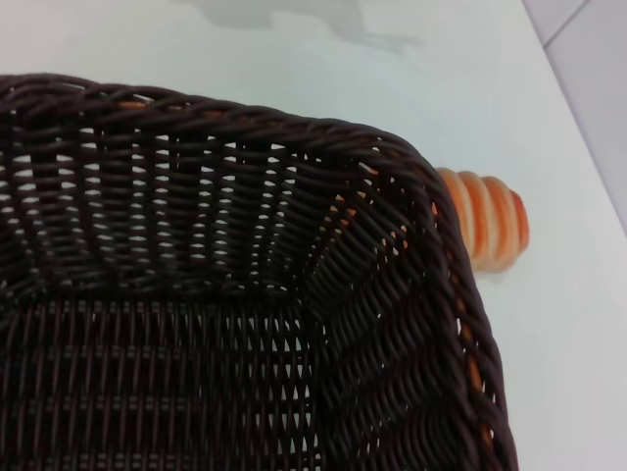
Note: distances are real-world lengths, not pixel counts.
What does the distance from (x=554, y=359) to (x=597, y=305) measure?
6.9 cm

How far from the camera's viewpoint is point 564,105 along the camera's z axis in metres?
0.560

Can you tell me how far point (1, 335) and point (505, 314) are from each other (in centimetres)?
29.7

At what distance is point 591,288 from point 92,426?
0.355 meters

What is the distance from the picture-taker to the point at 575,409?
383mm

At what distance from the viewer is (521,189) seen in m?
0.472

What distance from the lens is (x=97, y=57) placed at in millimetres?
376

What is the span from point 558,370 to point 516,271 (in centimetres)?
7.2

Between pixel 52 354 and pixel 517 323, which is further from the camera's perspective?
pixel 517 323

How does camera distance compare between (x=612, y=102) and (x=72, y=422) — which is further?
(x=612, y=102)

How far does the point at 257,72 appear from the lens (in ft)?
1.399

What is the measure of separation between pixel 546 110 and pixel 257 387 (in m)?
0.396

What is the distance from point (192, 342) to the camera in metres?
0.289

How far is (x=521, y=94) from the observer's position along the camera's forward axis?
54.3 centimetres

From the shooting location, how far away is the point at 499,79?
21.34 inches

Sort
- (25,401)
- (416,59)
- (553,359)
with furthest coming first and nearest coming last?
1. (416,59)
2. (553,359)
3. (25,401)

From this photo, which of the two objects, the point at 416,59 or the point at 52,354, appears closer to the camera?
the point at 52,354

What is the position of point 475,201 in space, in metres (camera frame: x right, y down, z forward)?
(0.096, -0.022, 0.366)

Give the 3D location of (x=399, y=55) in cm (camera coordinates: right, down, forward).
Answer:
(6.7, -15.3, 50.2)

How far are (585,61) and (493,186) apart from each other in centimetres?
24.8

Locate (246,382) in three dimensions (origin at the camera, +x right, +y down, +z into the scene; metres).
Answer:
(-0.036, 0.070, 0.288)

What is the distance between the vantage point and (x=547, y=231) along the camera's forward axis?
1.505 feet

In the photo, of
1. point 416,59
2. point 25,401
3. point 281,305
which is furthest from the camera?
point 416,59
